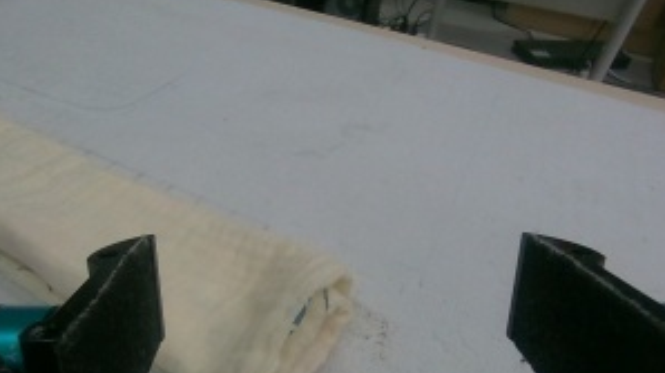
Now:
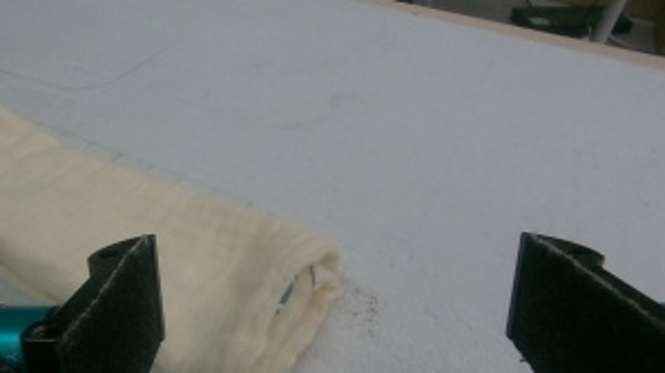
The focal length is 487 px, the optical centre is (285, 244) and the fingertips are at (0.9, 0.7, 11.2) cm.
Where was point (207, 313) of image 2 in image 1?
[223, 330]
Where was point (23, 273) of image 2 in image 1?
[52, 282]
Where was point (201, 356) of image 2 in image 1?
[217, 371]
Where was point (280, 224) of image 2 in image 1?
[296, 248]
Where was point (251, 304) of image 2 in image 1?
[266, 324]
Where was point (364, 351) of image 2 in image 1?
out of view
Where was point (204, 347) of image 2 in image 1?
[219, 362]
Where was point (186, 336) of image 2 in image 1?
[202, 351]
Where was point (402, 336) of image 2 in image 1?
[412, 359]
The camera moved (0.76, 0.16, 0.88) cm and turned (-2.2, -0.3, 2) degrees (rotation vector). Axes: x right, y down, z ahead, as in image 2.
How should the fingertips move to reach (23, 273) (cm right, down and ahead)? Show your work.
Same point in image 1: (52, 282)
Lens distortion: small
Without the rotation = (52, 282) rotated by (2.2, 0.3, -2) degrees = (57, 271)
Disparity in x = 57 - 23 = 34 px
Pixels from centre = 57 - 285 = -228 px
Depth = (focal length × move right - pixels from centre × move ahead) / disparity = (487 × 0.76 - (-228) × 0.88) / 34 = (370.12 - (-200.64)) / 34 = 570.76 / 34 = 16.8 cm
Right of the camera = (x - centre x) × depth / focal length = (23 - 285) × 16.8 / 487 = -9.0 cm
Down from the camera = (y - centre y) × depth / focal length = (273 - 244) × 16.8 / 487 = 1.0 cm
Offset = (right, down, depth) - fingertips = (-9.0, 1.0, 16.8) - (0.9, 0.7, 11.2) = (-9.9, 0.3, 5.6) cm
If I closed now, would that point be between the fingertips? no
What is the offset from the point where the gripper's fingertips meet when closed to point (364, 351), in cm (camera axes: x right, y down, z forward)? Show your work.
Same point in image 1: out of view, so can't triangulate
Estimated depth ≈ 17.5 cm
Right of the camera = (x - centre x) × depth / focal length = (364 - 285) × 17.5 / 487 = 2.8 cm
Down from the camera = (y - centre y) × depth / focal length = (351 - 244) × 17.5 / 487 = 3.8 cm
Offset = (right, down, depth) - fingertips = (2.8, 3.8, 17.5) - (0.9, 0.7, 11.2) = (1.9, 3.1, 6.3) cm
If I closed now, would that point be between the fingertips? no
